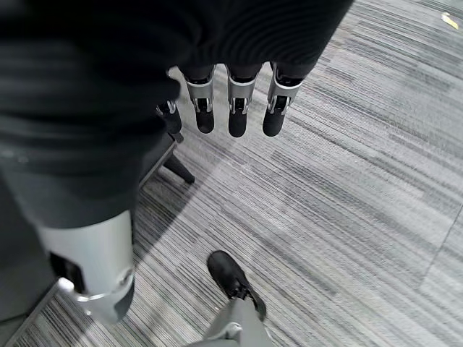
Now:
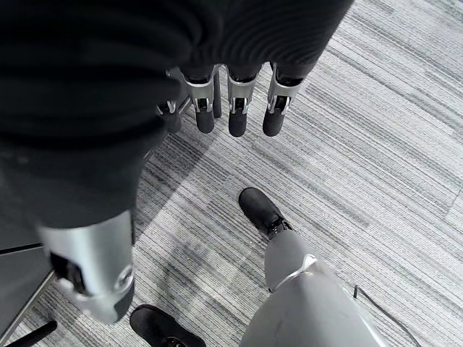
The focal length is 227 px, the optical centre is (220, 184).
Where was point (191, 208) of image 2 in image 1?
[161, 270]
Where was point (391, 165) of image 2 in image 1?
[357, 230]
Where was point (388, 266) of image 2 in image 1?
[357, 341]
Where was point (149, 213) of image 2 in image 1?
hidden
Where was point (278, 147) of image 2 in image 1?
[245, 210]
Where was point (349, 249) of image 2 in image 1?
[316, 319]
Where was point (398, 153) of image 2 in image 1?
[364, 217]
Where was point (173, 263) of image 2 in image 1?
[141, 326]
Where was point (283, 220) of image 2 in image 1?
[245, 287]
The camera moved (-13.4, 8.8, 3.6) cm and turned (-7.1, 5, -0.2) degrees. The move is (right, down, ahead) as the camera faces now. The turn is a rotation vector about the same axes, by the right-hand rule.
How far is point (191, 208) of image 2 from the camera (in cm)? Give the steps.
Same point in image 1: (161, 270)
Lens distortion: small
With the camera's turn undone = (161, 270) rotated by (7.1, -5, 0.2) degrees = (142, 241)
Disparity in x = 142 - 191 = -49 px
Pixels from centre = 142 - 220 = -78 px
Depth = (focal length * move right - pixels from centre * move ahead) / disparity = (227 * (-13.4) - (-78) * 3.6) / (-49) = (-3041.8 - (-280.8)) / (-49) = -2761 / (-49) = 56.3 cm
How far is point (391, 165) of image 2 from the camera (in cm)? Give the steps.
Same point in image 1: (357, 230)
Lens distortion: small
With the camera's turn undone = (357, 230) rotated by (7.1, -5, 0.2) degrees = (329, 200)
Disparity in x = 329 - 391 = -62 px
Pixels from centre = 329 - 220 = 109 px
Depth = (focal length * move right - pixels from centre * move ahead) / disparity = (227 * (-13.4) - 109 * 3.6) / (-62) = (-3041.8 - 392.4) / (-62) = -3434.2 / (-62) = 55.4 cm
